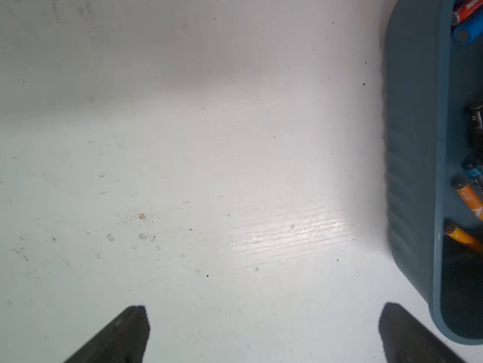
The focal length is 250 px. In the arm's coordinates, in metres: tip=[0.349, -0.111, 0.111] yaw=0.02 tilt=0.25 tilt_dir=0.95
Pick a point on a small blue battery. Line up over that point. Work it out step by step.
Small blue battery: at (472, 27)
Spot straight below the gripper: (246, 208)
Gap right in the image ≈ 0.150 m
Gap up in the image ≈ 0.118 m
Image right, in the arm's axes = (cos(yaw), sin(yaw)) = (cos(0.02), sin(0.02)) = (1.000, 0.020)
Image up, in the arm's axes = (-sin(yaw), cos(yaw)) = (-0.020, 1.000)
Move = gap right * image right + gap up * image up = 0.150 * (1.000, 0.020) + 0.118 * (-0.020, 1.000) = (0.148, 0.121) m
New position = tip + move = (0.349, -0.111) + (0.148, 0.121) = (0.497, 0.010) m
Length of the move = sqrt(0.148^2 + 0.121^2) = 0.191 m
Lined up to begin with (within 0.02 m)? 0.191 >= 0.02, so no
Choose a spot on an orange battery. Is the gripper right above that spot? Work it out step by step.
Orange battery: at (464, 191)
Spot straight below the gripper: (246, 208)
Gap right in the image ≈ 0.181 m
Gap up in the image ≈ 0.006 m
Image right, in the arm's axes = (cos(yaw), sin(yaw)) = (cos(0.02), sin(0.02)) = (1.000, 0.020)
Image up, in the arm's axes = (-sin(yaw), cos(yaw)) = (-0.020, 1.000)
Move = gap right * image right + gap up * image up = 0.181 * (1.000, 0.020) + 0.006 * (-0.020, 1.000) = (0.181, 0.010) m
New position = tip + move = (0.349, -0.111) + (0.181, 0.010) = (0.530, -0.101) m
Length of the move = sqrt(0.181^2 + 0.010^2) = 0.181 m
Lined up (within 0.02 m)? 0.181 >= 0.02, so no
